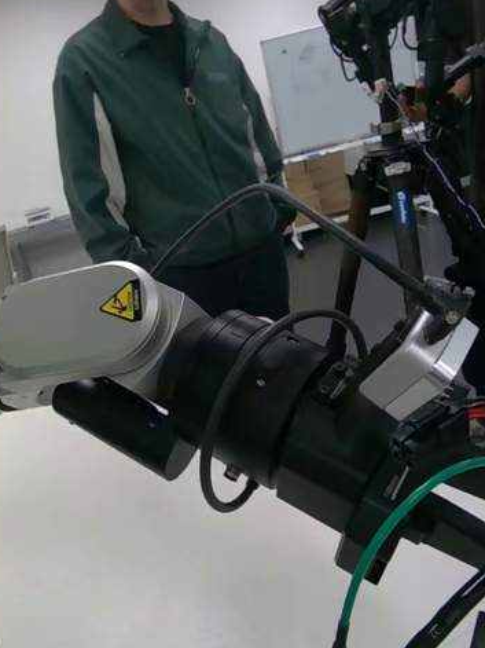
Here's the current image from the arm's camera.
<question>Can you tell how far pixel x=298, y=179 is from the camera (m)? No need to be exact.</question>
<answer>4.8 m.</answer>
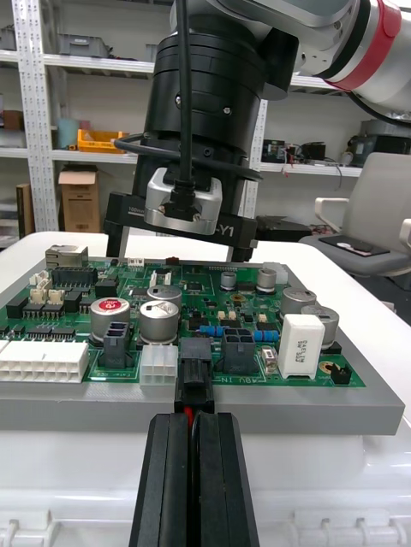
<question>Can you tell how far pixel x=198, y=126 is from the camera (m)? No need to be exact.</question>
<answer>0.2 m.</answer>
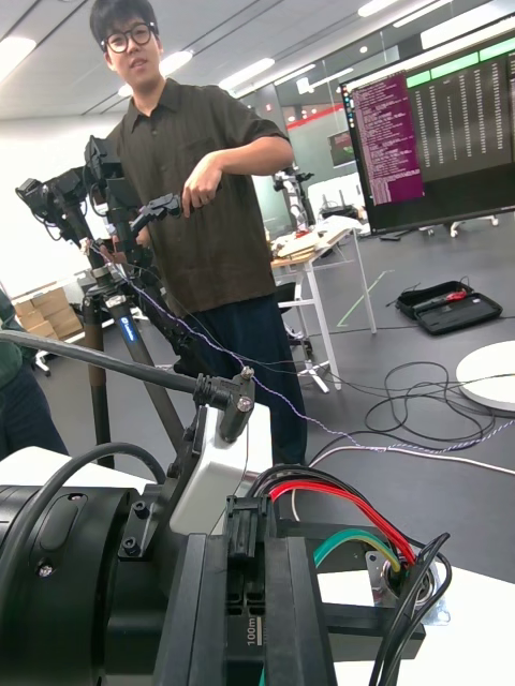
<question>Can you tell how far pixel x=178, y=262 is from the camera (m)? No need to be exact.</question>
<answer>1.3 m.</answer>
